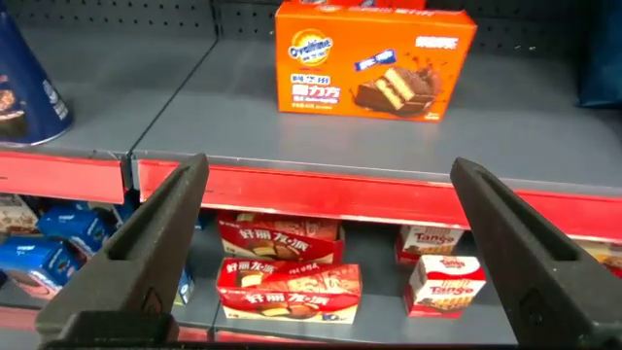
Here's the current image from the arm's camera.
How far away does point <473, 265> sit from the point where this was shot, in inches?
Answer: I'd estimate 21 inches.
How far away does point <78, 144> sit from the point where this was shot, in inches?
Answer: I'd estimate 12 inches.
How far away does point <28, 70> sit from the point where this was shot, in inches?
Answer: I'd estimate 11 inches.
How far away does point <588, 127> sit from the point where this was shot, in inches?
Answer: I'd estimate 14 inches.
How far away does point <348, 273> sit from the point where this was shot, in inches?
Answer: I'd estimate 21 inches.
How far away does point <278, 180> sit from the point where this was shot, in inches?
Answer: I'd estimate 11 inches.
